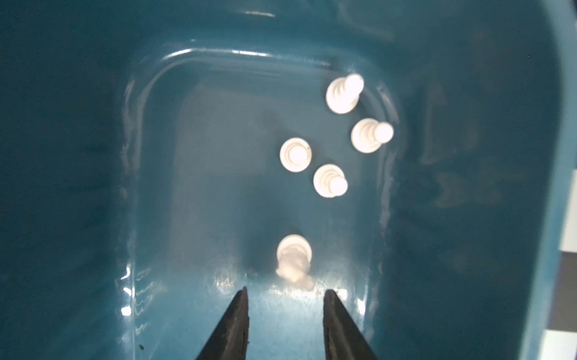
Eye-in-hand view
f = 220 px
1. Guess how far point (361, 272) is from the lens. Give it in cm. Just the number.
12.0
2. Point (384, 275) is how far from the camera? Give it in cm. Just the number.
11.7
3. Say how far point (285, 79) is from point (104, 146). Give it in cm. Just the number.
9.1
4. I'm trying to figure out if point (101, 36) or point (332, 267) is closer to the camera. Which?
point (101, 36)
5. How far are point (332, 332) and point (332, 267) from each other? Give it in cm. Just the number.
4.4
